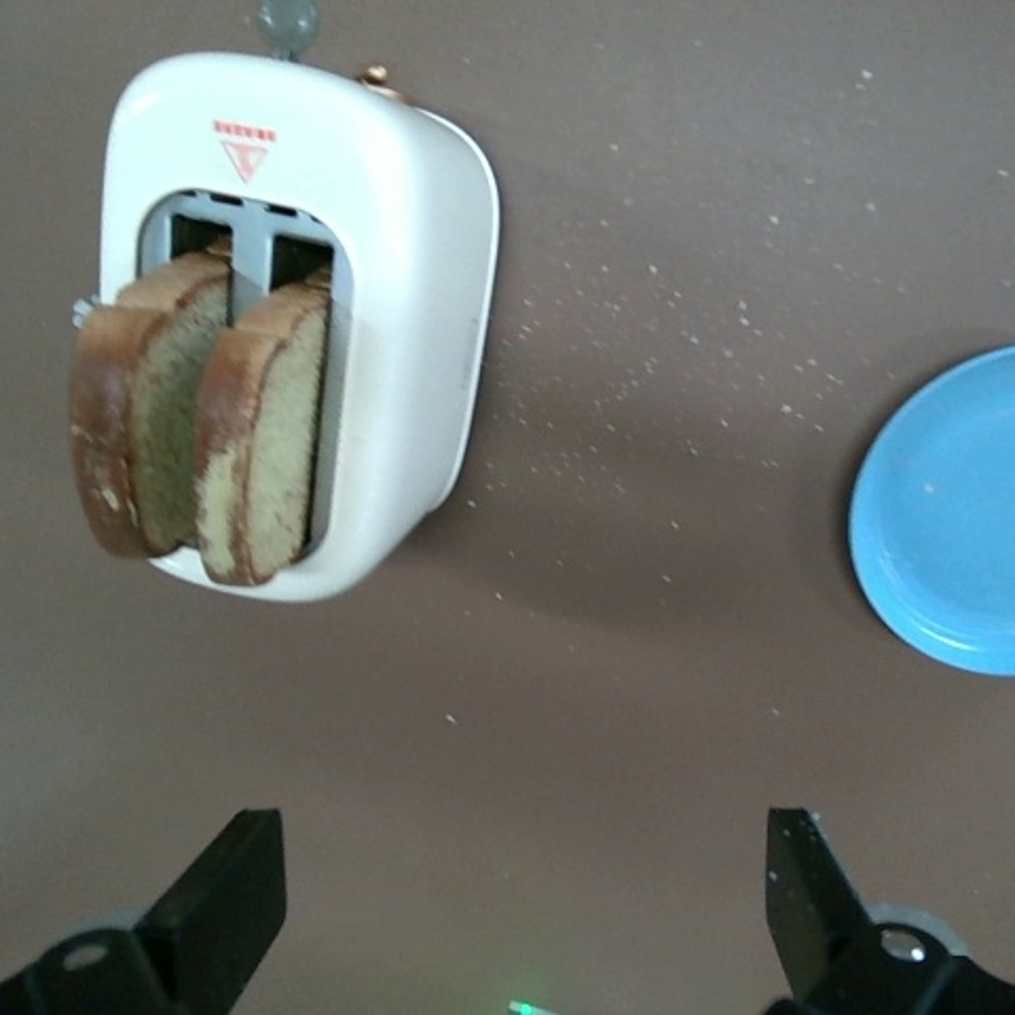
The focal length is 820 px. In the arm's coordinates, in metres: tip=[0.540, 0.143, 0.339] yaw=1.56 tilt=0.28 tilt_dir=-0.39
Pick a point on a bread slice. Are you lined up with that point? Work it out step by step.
Bread slice: at (142, 347)
Spot straight below the gripper: (623, 422)
Offset right in the picture: about -0.149 m
Offset up in the picture: about 0.078 m
Picture right, in the arm's axes = (cos(yaw), sin(yaw)) = (cos(1.56), sin(1.56)) = (0.011, 1.000)
Picture up, in the arm's axes = (-sin(yaw), cos(yaw)) = (-1.000, 0.011)
Move = offset right * picture right + offset up * picture up = -0.149 * (0.011, 1.000) + 0.078 * (-1.000, 0.011) = (-0.080, -0.148) m
New position = tip + move = (0.540, 0.143) + (-0.080, -0.148) = (0.460, -0.005) m
Length of the move = sqrt((-0.080)^2 + (-0.148)^2) = 0.168 m
Lined up (within 0.02 m)? 0.168 >= 0.02, so no
